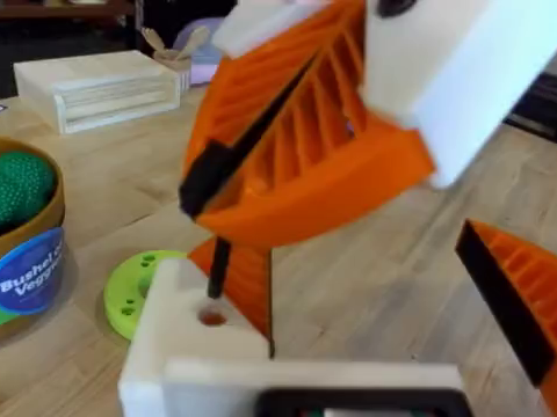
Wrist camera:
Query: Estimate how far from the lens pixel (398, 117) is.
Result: 10.5cm from the camera.
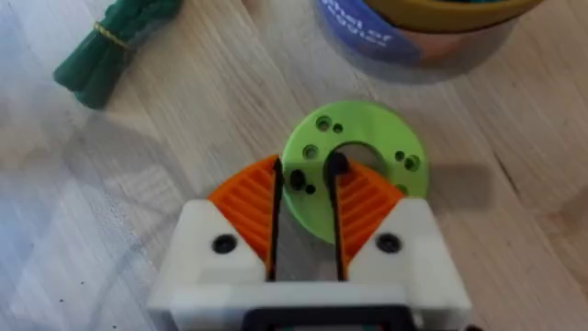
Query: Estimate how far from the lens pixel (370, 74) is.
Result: 22.4cm from the camera.
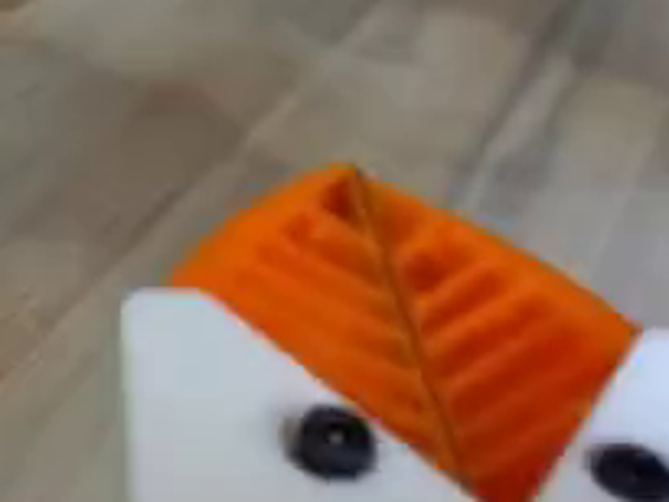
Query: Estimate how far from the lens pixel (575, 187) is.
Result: 53.0cm from the camera.
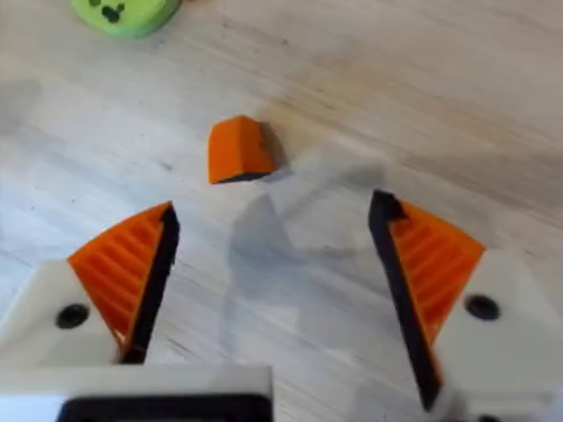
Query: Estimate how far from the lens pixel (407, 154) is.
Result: 28.9cm from the camera.
